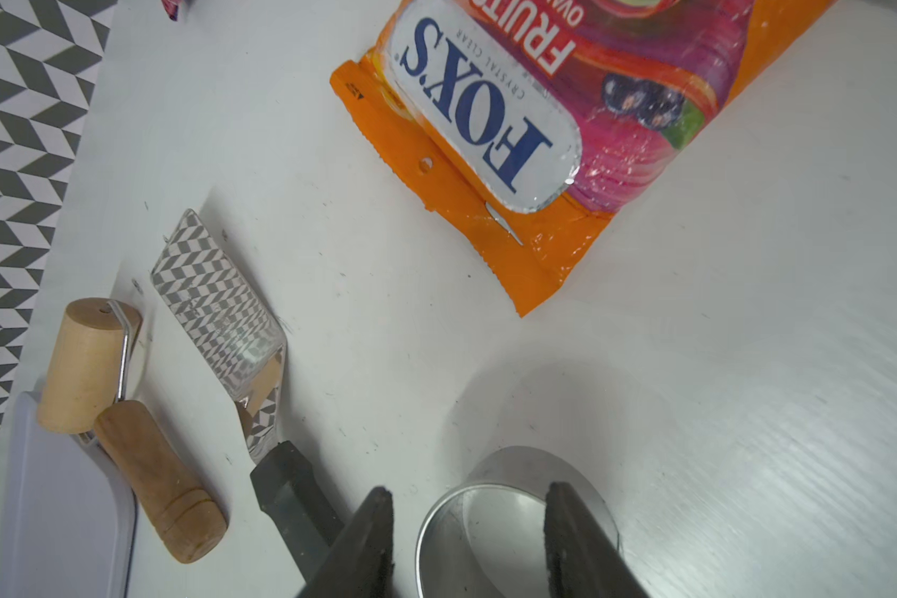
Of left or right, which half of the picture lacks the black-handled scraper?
right
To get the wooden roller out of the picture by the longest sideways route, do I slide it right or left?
right
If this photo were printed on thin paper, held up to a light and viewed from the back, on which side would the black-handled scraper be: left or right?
right
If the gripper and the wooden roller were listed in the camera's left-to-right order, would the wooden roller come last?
no
